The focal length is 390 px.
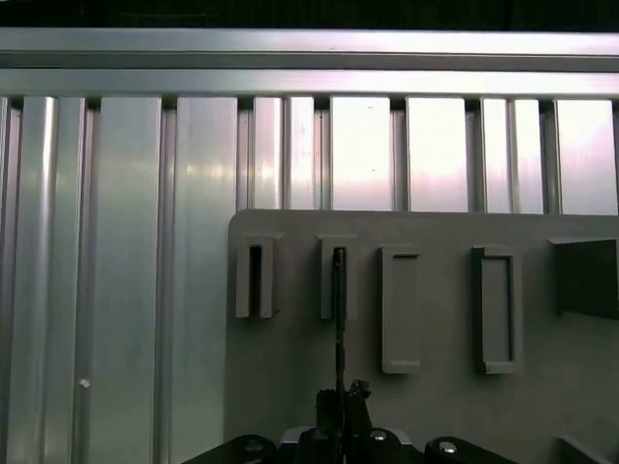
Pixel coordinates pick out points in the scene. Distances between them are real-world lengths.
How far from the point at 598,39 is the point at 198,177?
0.223 metres

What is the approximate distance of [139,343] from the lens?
0.625 feet

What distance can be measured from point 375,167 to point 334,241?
0.047 m

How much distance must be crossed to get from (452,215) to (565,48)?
0.363 ft

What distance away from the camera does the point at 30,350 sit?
190 millimetres

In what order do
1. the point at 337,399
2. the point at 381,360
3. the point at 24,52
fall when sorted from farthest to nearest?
the point at 24,52
the point at 381,360
the point at 337,399

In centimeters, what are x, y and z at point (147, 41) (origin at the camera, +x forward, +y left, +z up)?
(20.0, 8.3, 9.8)

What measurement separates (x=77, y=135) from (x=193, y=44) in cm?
7.5

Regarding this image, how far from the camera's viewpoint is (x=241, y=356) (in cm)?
18.8

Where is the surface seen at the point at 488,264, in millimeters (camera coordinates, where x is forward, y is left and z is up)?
(184, -85, -16)

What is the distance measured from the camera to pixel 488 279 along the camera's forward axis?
0.602 feet

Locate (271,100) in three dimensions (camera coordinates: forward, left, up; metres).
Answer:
(0.201, 0.020, 0.067)

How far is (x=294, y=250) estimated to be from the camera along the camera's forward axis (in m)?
0.191

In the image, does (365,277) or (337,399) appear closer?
(337,399)

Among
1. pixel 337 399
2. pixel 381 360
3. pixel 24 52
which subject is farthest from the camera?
pixel 24 52

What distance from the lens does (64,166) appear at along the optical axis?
196mm

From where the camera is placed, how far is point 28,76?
0.651ft

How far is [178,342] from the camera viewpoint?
0.625 ft

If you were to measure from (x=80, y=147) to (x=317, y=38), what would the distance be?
0.134 m

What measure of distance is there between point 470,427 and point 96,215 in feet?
0.687

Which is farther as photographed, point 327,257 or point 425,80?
point 425,80

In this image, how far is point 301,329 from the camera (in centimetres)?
18.9

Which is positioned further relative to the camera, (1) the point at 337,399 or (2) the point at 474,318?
(2) the point at 474,318
